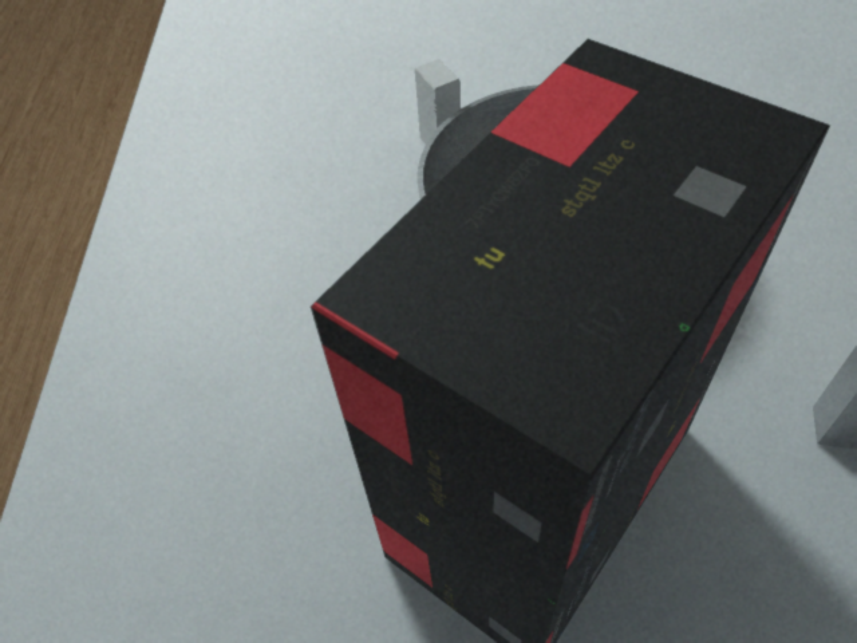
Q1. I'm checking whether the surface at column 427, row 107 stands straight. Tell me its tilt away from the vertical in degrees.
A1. 0 degrees

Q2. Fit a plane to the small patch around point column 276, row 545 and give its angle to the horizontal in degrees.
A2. 0 degrees

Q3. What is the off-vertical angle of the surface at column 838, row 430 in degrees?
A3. 0 degrees

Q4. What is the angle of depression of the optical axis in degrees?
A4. 53 degrees

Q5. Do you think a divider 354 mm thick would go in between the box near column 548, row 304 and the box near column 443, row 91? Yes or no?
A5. No

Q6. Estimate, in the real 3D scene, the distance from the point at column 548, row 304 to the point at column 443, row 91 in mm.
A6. 320 mm

